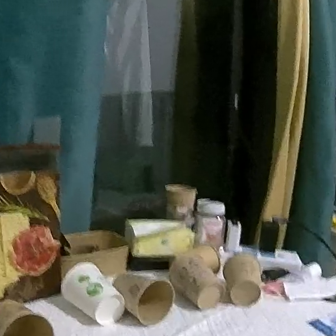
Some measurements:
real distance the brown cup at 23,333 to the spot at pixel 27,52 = 0.467 meters
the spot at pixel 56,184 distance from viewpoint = 0.529 meters
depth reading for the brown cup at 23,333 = 0.385 meters
